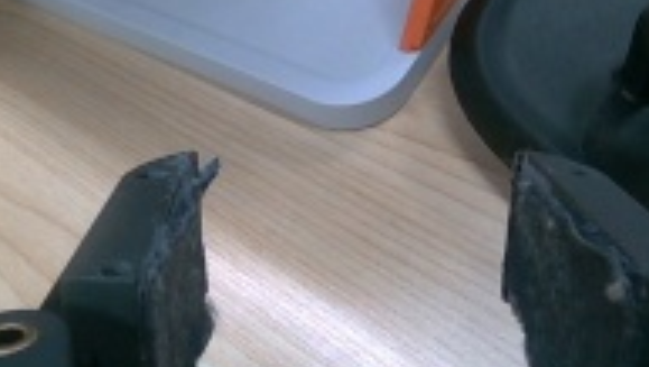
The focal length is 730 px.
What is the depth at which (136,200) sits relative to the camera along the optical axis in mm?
89

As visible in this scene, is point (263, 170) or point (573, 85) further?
point (263, 170)

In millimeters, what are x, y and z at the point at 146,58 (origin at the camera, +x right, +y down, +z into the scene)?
(-65, -46, 264)

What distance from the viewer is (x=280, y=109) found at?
0.242 meters

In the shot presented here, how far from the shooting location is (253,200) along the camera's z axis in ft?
0.740

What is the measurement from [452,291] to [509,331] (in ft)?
0.060

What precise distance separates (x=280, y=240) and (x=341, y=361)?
41 millimetres

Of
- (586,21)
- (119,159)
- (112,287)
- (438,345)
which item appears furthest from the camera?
(119,159)

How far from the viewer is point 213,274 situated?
0.702 feet

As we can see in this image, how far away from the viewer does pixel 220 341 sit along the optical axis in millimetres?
203

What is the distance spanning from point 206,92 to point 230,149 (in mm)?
27

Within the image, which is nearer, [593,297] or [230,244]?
[593,297]

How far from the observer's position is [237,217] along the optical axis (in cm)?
22.3

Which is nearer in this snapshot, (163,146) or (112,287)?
(112,287)

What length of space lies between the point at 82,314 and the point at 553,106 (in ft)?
0.532

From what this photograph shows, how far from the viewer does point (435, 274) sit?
8.03 inches

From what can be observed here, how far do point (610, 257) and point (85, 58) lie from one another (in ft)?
0.760

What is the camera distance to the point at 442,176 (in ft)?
0.722

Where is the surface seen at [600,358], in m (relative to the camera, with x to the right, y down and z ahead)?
(0.030, 0.019, 0.080)

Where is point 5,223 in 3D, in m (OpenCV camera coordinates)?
(-0.104, 0.013, 0.235)

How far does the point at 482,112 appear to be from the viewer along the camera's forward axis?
0.692 feet

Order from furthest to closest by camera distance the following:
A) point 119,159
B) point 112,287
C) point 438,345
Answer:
1. point 119,159
2. point 438,345
3. point 112,287

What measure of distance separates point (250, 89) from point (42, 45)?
93mm
